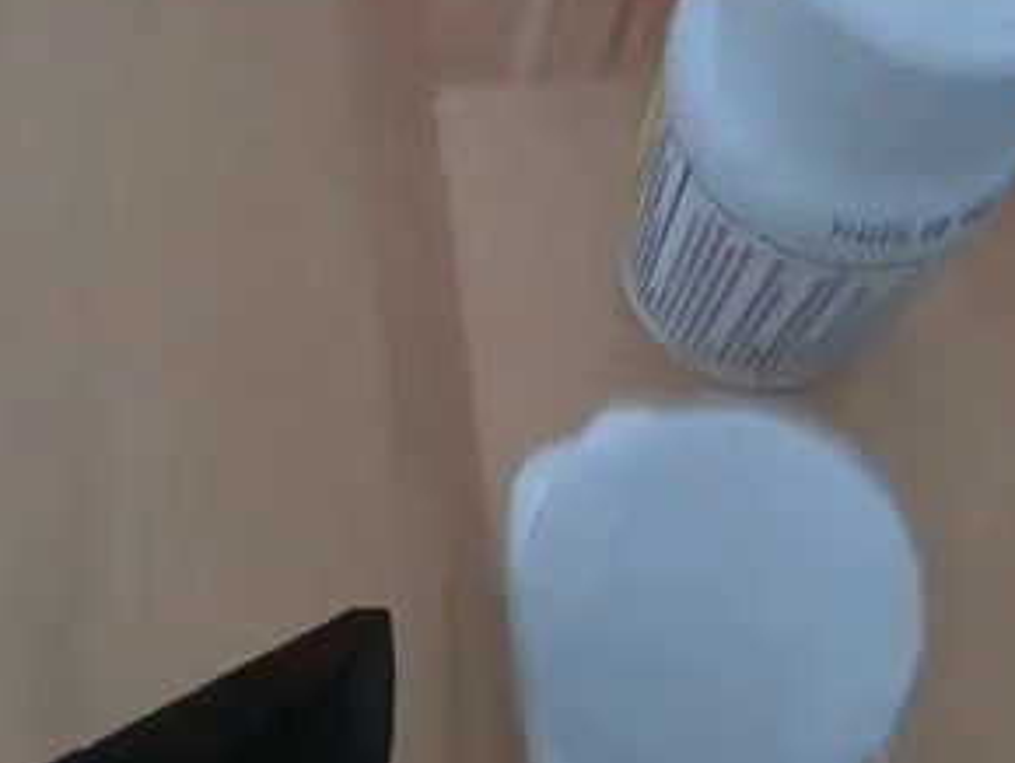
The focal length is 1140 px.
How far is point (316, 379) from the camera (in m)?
0.19
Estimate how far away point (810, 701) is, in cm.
11.0
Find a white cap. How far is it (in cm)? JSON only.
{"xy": [715, 575], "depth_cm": 11.1}
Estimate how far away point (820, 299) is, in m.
0.16
